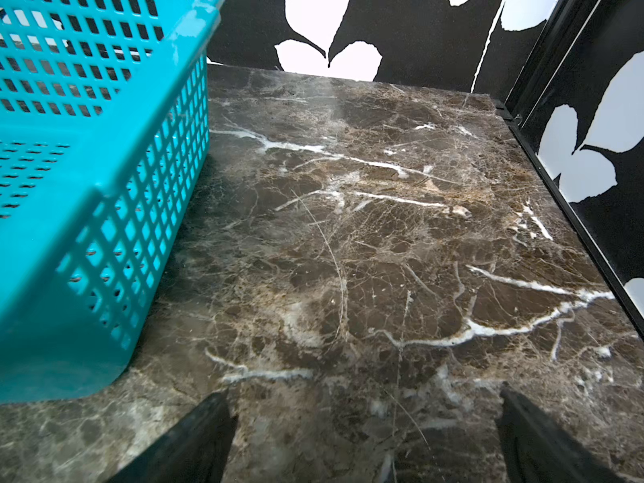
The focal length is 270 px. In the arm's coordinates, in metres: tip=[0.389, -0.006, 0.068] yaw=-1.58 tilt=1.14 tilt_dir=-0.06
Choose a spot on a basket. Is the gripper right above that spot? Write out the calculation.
Basket: pixel (85, 66)
Going straight down, the gripper lands at: (351, 428)
Offset right in the image: about -0.209 m
Offset up in the image: about 0.204 m
Image right, in the arm's axes = (cos(yaw), sin(yaw)) = (cos(-1.58), sin(-1.58)) = (-0.009, -1.000)
Image up, in the arm's axes = (-sin(yaw), cos(yaw)) = (1.000, -0.009)
Move = offset right * image right + offset up * image up = -0.209 * (-0.009, -1.000) + 0.204 * (1.000, -0.009) = (0.206, 0.207) m
New position = tip + move = (0.389, -0.006) + (0.206, 0.207) = (0.595, 0.201) m
Length of the move = sqrt(0.206^2 + 0.207^2) = 0.292 m
Lined up (within 0.02 m)? 0.292 >= 0.02, so no
